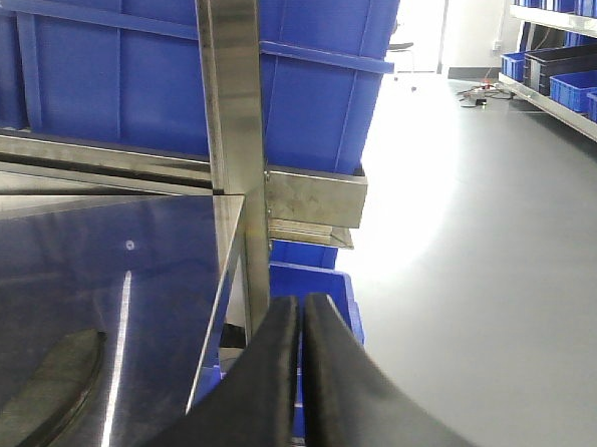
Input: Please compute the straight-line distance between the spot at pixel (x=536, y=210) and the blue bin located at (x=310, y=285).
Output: That's roughly 1.95 m.
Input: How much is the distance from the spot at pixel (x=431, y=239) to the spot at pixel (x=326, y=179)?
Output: Somewhere around 1.94 m.
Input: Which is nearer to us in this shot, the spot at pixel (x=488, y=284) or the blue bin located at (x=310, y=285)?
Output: The blue bin located at (x=310, y=285) is the nearer one.
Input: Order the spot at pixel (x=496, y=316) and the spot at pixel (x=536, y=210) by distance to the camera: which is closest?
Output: The spot at pixel (x=496, y=316), by the look of it.
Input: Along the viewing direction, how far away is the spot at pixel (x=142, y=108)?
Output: 0.64 m or so.
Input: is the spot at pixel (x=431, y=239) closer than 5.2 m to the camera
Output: Yes.
